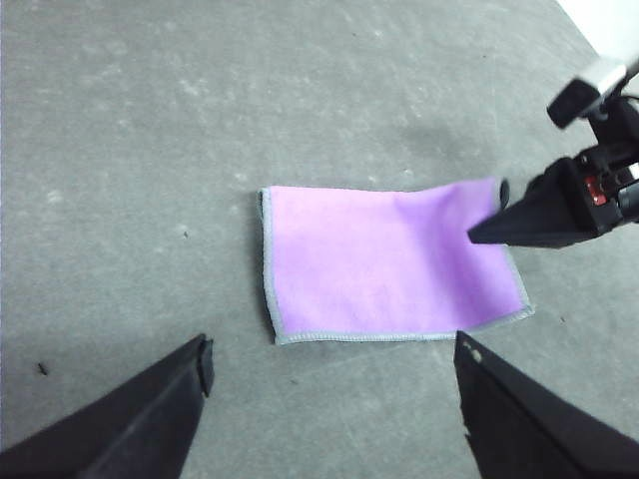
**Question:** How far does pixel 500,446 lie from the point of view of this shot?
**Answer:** 9.7 cm

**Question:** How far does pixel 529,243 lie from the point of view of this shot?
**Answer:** 36.1 cm

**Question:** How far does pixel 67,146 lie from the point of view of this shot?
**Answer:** 30.5 cm

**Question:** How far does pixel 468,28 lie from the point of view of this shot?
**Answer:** 67.3 cm

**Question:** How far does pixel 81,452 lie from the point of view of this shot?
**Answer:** 7.2 cm

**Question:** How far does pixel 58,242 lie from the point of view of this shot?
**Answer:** 27.2 cm

